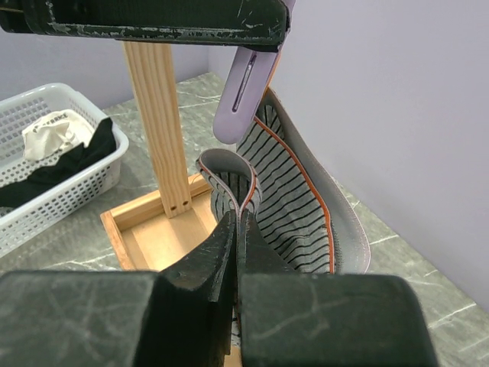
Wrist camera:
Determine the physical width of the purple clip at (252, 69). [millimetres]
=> approximately 16 mm
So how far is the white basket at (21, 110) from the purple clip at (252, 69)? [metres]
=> approximately 0.630 m
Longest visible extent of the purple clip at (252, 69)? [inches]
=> approximately 1.6 in
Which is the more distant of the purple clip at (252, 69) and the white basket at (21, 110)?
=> the white basket
